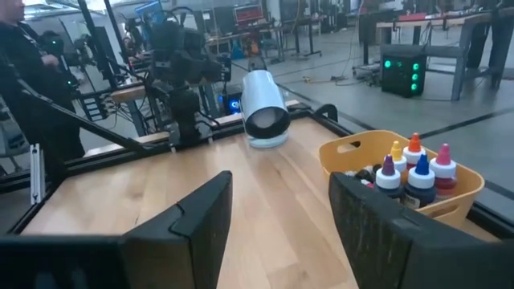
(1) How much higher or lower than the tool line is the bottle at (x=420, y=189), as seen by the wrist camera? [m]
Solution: 0.106 m down
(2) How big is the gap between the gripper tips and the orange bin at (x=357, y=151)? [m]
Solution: 0.413 m
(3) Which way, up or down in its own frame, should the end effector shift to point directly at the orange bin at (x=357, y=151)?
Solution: down
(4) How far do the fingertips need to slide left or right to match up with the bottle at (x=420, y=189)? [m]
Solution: 0.186 m right
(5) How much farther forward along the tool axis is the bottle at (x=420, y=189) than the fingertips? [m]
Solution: 0.177 m
